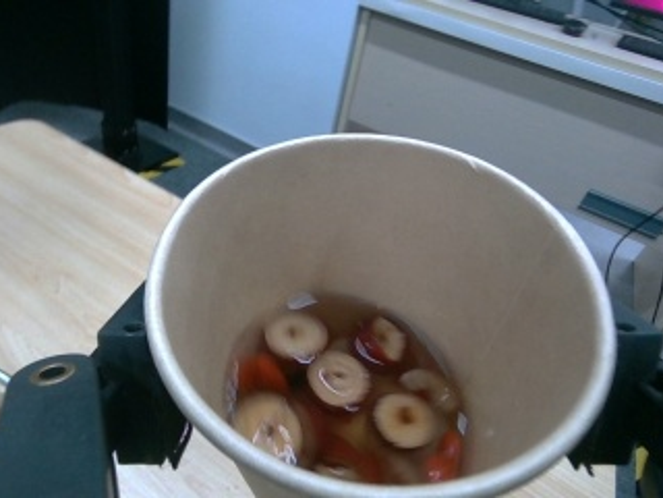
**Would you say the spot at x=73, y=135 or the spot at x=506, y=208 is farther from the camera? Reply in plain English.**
Depth comparison of the spot at x=73, y=135 and the spot at x=506, y=208: the farther is the spot at x=73, y=135.

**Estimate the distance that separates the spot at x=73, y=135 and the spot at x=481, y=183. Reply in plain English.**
The estimated distance from the spot at x=481, y=183 to the spot at x=73, y=135 is 193 cm.

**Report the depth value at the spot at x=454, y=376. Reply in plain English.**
In this image, the depth of the spot at x=454, y=376 is roughly 12 cm.

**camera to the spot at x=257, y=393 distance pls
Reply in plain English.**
The camera is separated from the spot at x=257, y=393 by 10 cm.

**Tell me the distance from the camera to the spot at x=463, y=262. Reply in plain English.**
As far as I can tell, the spot at x=463, y=262 is 11 cm from the camera.

